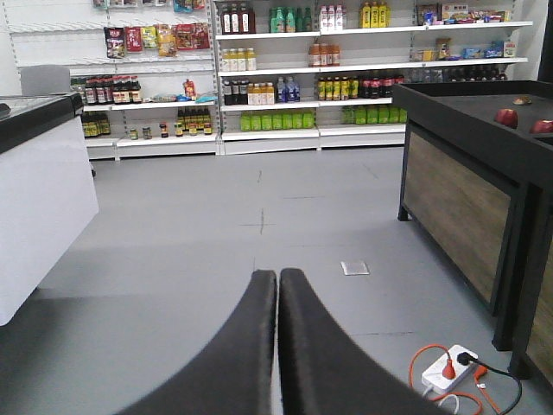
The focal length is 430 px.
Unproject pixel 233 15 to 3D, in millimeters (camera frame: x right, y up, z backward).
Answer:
(-338, 1509, -3624)

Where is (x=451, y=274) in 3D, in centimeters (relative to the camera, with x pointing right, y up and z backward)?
(78.2, -35.5, -189.5)

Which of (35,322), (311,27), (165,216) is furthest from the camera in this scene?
(311,27)

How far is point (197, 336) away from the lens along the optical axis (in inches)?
62.59

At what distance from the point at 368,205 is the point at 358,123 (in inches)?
63.14

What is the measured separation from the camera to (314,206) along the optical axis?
2705 mm

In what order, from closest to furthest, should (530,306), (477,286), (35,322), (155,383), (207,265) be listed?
(530,306) < (155,383) < (477,286) < (35,322) < (207,265)

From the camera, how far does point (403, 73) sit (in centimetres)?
400.9

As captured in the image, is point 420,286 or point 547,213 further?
point 420,286

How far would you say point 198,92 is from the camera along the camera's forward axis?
413.7 centimetres

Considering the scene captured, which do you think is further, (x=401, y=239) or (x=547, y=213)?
(x=401, y=239)

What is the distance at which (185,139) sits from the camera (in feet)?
12.868

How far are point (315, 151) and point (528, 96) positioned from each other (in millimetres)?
1988

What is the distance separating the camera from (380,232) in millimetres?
2324

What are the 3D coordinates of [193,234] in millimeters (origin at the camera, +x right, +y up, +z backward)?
(-452, -228, -2395)

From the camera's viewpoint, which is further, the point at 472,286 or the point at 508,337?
the point at 472,286

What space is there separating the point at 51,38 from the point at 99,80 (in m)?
0.650

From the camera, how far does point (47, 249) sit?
142.4cm

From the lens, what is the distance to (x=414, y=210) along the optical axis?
7.297ft

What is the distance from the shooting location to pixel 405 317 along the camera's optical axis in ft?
5.345

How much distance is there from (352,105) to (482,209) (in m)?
2.703

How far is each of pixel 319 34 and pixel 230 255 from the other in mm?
2355

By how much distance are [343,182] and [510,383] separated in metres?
1.922
